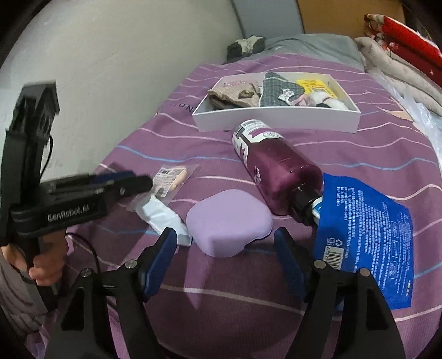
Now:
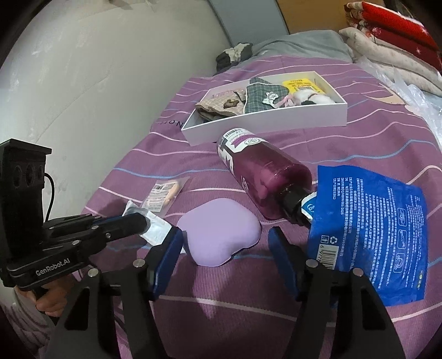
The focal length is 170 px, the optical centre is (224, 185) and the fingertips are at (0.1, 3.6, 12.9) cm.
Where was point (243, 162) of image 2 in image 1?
[258, 154]
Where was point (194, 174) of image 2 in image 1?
[203, 161]
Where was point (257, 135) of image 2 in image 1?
[273, 129]
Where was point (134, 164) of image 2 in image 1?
[139, 143]
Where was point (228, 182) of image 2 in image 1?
[239, 173]
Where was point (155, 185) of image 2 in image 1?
[161, 168]
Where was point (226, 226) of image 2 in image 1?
[241, 218]
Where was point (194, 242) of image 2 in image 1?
[202, 231]
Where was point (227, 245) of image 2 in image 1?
[238, 237]
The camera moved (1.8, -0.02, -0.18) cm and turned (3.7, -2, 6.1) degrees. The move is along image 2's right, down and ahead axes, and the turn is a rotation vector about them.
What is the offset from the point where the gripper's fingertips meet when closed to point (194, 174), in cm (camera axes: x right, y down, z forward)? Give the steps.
Same point in image 1: (203, 161)
Lens distortion: small
Corrected for the turn = (203, 161) rotated by (-3.7, 2, -6.1) degrees = (207, 174)
Disparity in x = 207 − 194 = 13 px
Pixels from centre = 207 − 224 = -17 px
Depth = (focal length × move right − pixels from centre × move ahead) / disparity = (170 × 1.8 − (-17) × (-0.18)) / 13 = (306 − 3.06) / 13 = 302.94 / 13 = 23.3 cm
Right of the camera ≈ -4.3 cm
Down from the camera ≈ -1.6 cm
From the fingertips = (right, down, depth) − fingertips = (-4.3, -1.6, 23.3) − (0.1, 3.6, 12.9) = (-4.4, -5.2, 10.4) cm
Would the fingertips close on that exact spot? no
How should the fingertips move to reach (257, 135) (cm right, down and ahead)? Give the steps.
Same point in image 1: (273, 129)
Lens distortion: too large to triangulate
Depth by eye ≈ 24.2 cm
Right of the camera ≈ 4.9 cm
Down from the camera ≈ -7.5 cm
From the fingertips = (right, down, depth) − fingertips = (4.9, -7.5, 24.2) − (0.1, 3.6, 12.9) = (4.8, -11.1, 11.3) cm
Would the fingertips close on that exact spot? no
